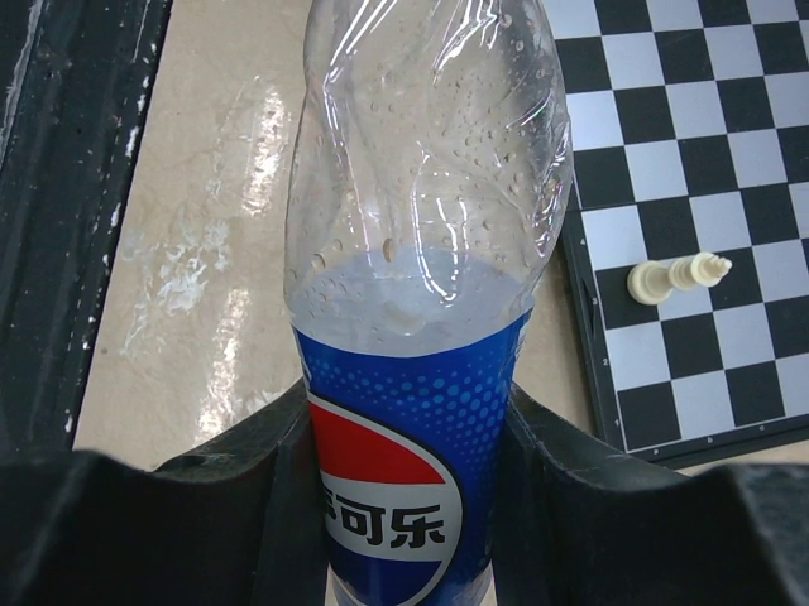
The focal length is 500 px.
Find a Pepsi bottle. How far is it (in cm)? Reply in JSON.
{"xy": [431, 183], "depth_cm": 8.0}
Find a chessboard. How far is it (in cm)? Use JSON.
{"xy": [689, 89], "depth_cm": 30.7}
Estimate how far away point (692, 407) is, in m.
0.29
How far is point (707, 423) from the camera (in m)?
0.29
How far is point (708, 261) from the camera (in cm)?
23.7
